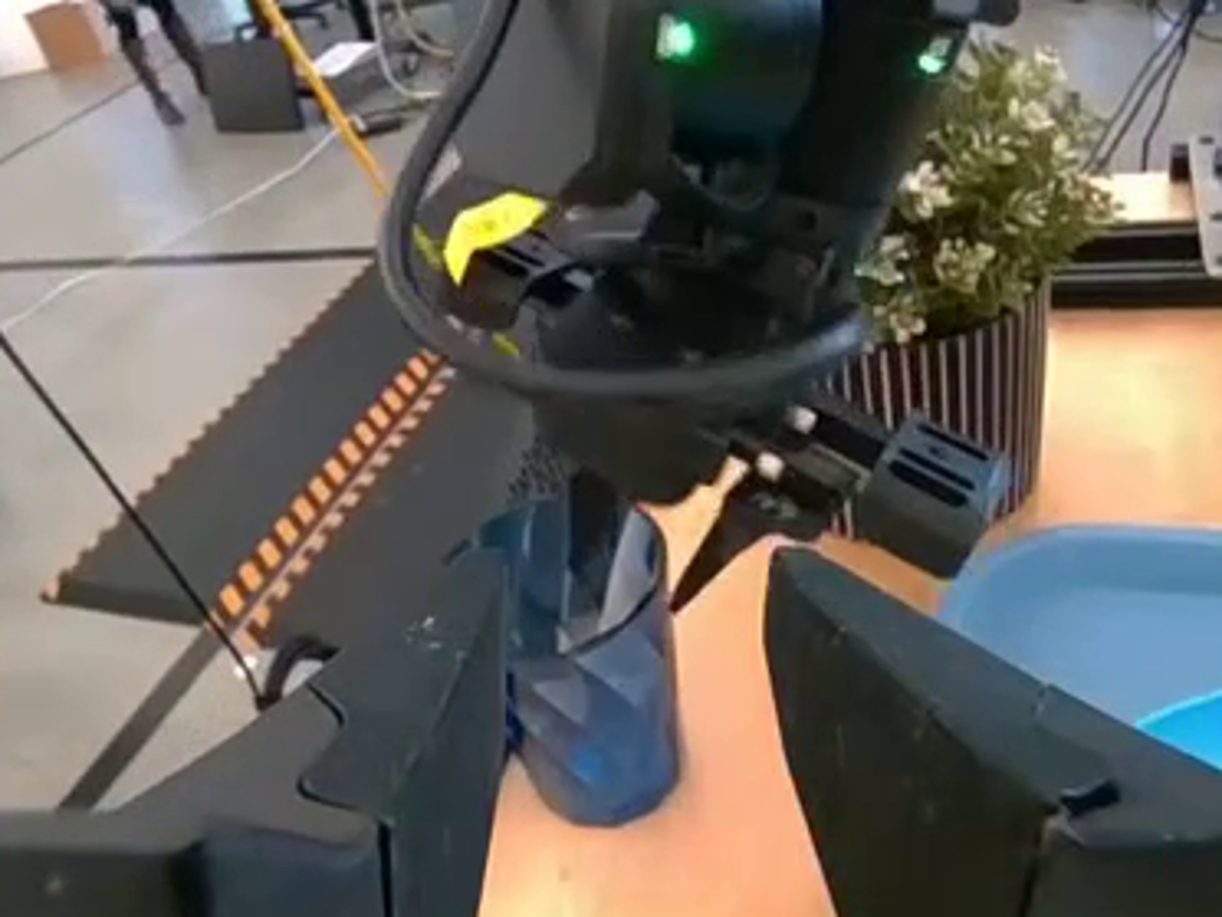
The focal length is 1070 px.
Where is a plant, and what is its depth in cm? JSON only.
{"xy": [1003, 205], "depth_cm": 40.8}
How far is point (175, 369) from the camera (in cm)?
270.7
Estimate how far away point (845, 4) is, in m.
0.242
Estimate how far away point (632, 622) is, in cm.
37.2
